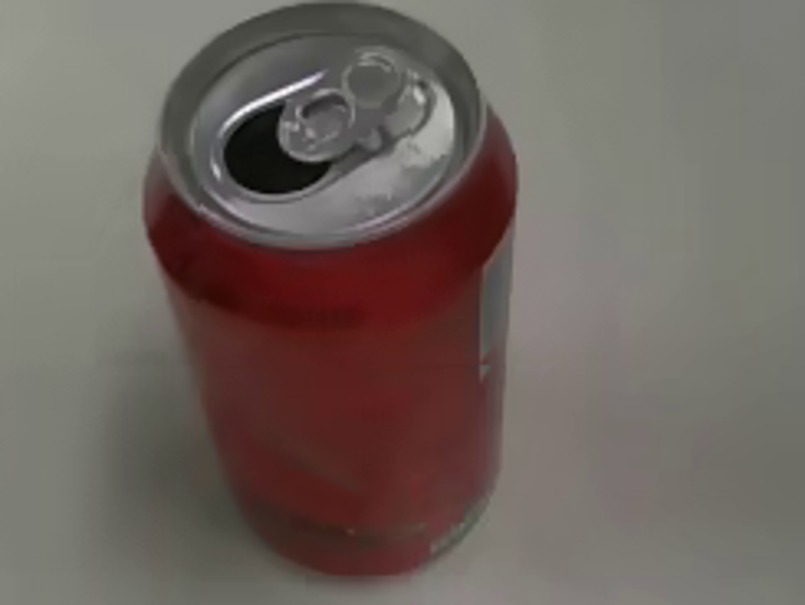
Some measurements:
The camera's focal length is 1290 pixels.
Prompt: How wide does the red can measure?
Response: approximately 2.4 in

